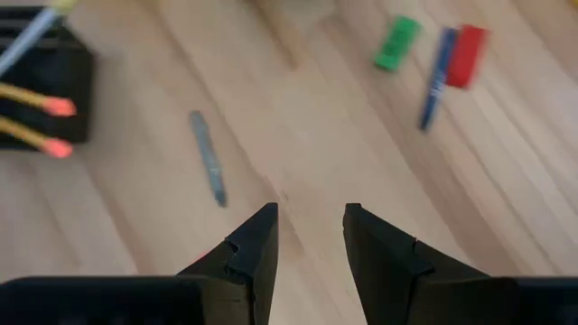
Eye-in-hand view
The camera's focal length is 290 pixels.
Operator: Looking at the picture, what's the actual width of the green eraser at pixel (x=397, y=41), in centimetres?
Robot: approx. 2.3 cm
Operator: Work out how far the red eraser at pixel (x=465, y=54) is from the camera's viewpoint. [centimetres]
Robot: approx. 23.8 cm
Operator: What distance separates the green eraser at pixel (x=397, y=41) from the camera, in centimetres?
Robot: approx. 24.4 cm
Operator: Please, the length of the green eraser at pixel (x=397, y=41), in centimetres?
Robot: approx. 5.0 cm
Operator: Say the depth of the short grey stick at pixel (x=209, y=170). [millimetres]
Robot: approx. 259 mm
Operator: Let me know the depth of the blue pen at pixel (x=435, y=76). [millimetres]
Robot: approx. 241 mm
